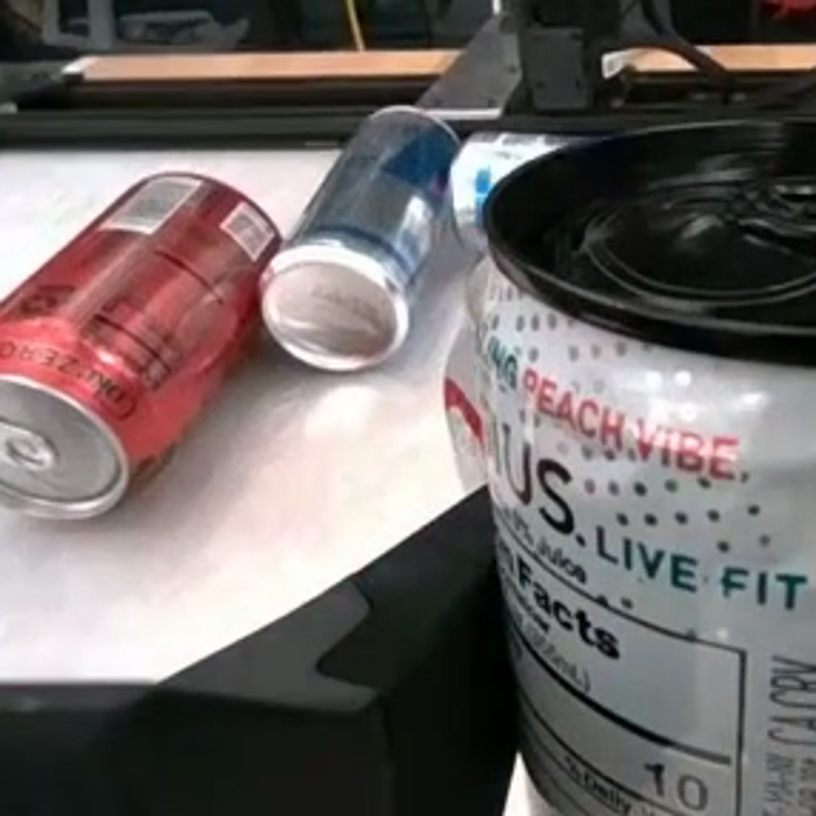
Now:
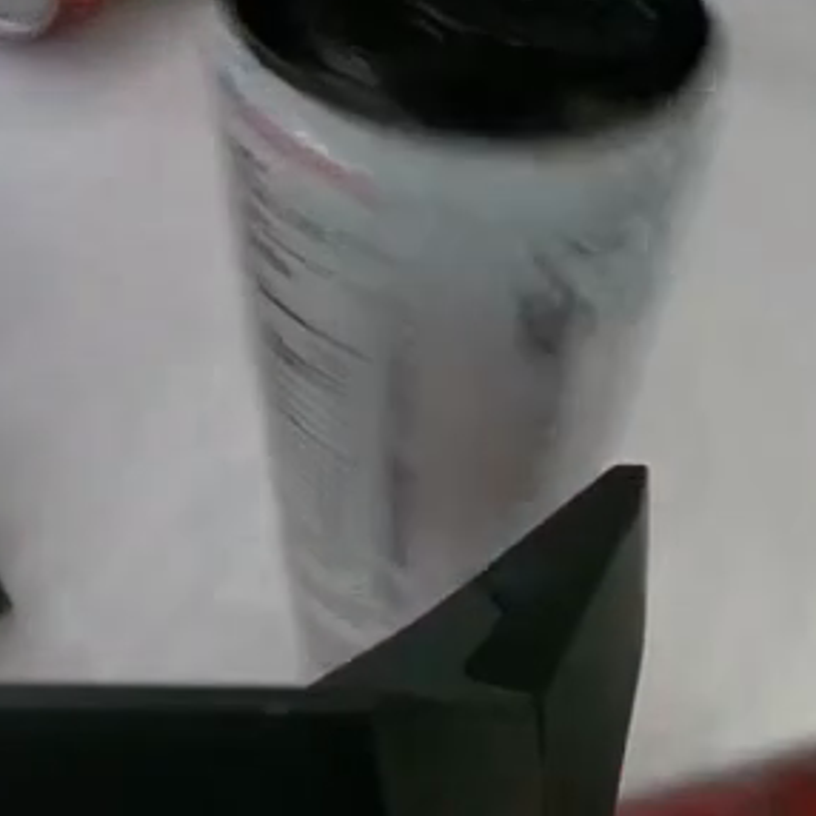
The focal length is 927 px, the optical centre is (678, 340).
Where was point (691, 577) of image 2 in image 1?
out of view
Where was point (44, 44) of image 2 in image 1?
[119, 512]
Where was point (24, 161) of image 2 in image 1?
[126, 666]
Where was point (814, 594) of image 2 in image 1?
out of view
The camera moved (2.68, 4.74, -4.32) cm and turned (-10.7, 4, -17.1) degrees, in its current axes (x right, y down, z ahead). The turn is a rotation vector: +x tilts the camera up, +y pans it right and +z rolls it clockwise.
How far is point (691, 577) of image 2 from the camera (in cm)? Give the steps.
Match in image 1: out of view, so can't triangulate
Depth by eye ≈ 23.9 cm
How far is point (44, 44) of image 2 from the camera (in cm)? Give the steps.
Match in image 1: (119, 512)
Lens distortion: too large to triangulate
Depth by eye ≈ 31.8 cm
